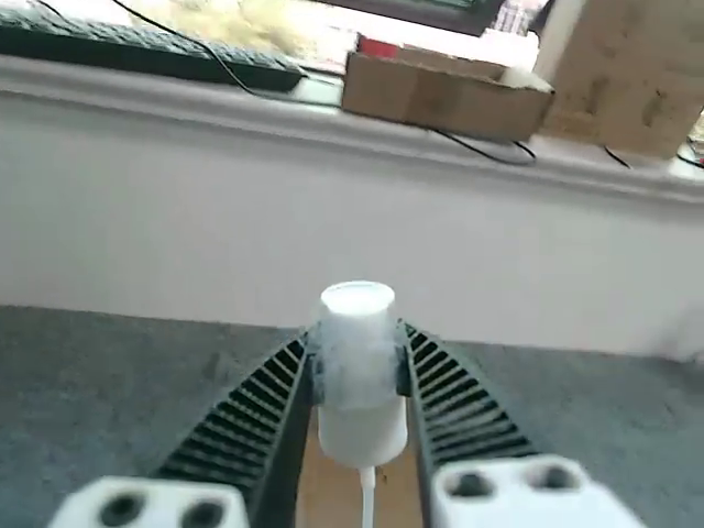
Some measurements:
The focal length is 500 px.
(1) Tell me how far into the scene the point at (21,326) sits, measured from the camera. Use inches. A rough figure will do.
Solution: 20 inches.
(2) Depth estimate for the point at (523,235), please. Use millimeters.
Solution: Looks like 550 millimeters.
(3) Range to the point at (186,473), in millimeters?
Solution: Looks like 83 millimeters.
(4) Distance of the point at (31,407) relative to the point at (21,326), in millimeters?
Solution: About 112 millimeters, straight-line.
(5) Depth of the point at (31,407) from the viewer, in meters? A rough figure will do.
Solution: The depth is 0.42 meters.
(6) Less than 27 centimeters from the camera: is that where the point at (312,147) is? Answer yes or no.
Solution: No.
